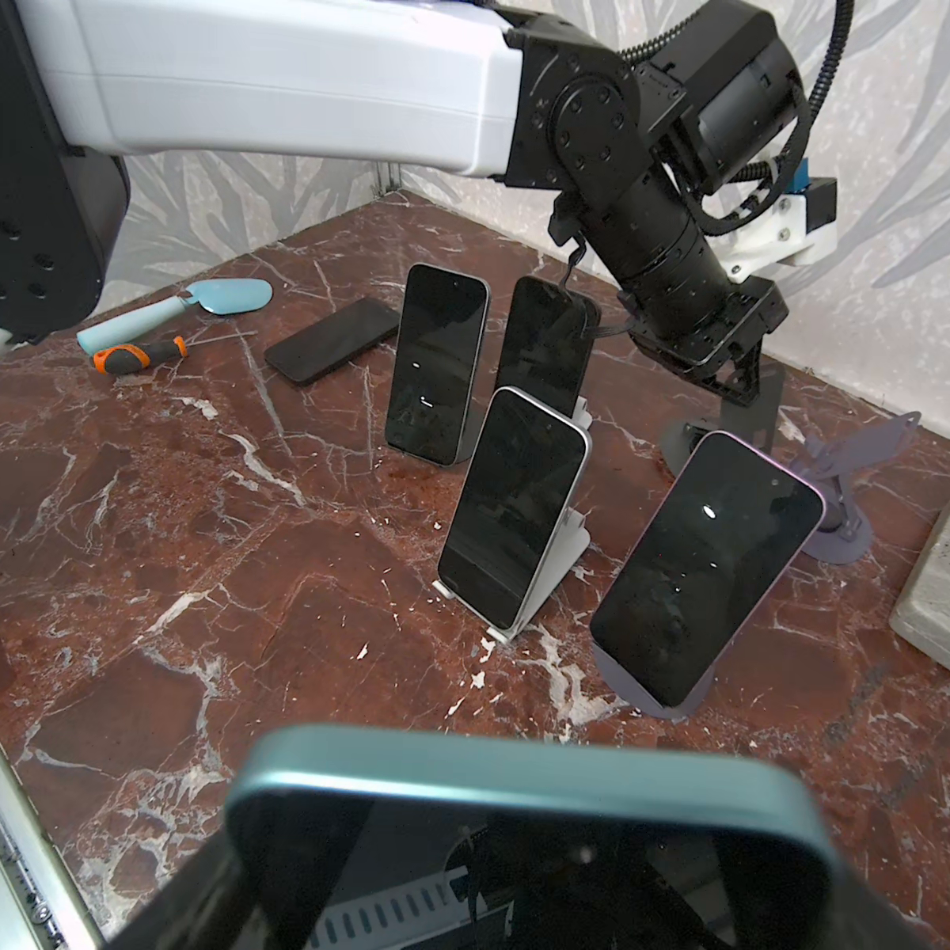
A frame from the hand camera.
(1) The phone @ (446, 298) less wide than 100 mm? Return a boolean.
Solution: True
